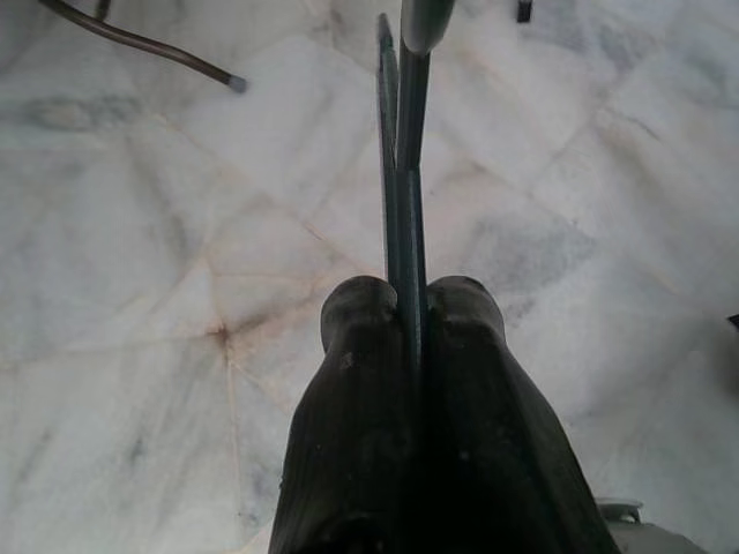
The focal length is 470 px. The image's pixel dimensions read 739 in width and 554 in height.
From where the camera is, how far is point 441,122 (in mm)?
800

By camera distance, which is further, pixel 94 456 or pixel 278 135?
pixel 278 135

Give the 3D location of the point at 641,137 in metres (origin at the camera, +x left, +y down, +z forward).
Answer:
(-0.432, -0.225, 0.754)

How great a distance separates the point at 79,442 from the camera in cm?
72.5

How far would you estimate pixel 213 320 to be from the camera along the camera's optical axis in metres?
0.756

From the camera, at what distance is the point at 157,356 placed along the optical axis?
2.466 feet

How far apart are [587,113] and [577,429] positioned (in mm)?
504

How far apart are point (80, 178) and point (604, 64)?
0.973 meters

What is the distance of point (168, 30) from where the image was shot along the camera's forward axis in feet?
3.048

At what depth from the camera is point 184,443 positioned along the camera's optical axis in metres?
0.703

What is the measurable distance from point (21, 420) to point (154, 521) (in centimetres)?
28.6

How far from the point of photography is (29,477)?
2.356 ft

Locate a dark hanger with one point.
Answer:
(402, 173)

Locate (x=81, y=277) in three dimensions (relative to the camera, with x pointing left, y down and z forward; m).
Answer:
(0.518, 0.000, 0.826)

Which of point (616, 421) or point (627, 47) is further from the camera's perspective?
point (627, 47)

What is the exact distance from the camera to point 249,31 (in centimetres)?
90.3

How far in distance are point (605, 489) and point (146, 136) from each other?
0.964 meters
